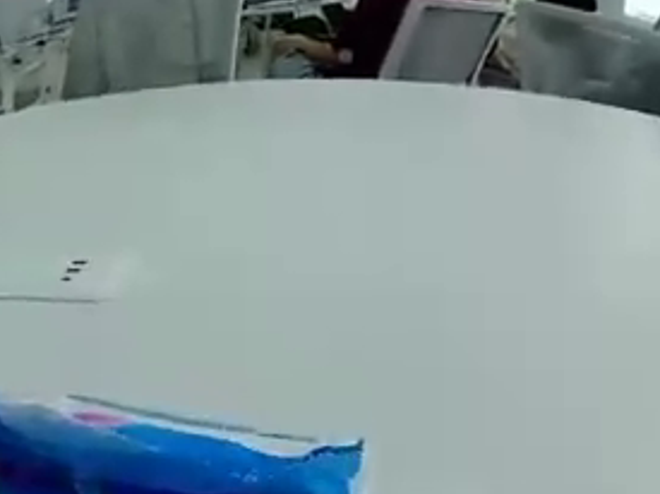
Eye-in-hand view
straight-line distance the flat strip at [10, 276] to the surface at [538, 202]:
0.450 m
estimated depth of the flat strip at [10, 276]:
0.343 m
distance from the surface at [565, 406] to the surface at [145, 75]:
0.999 m
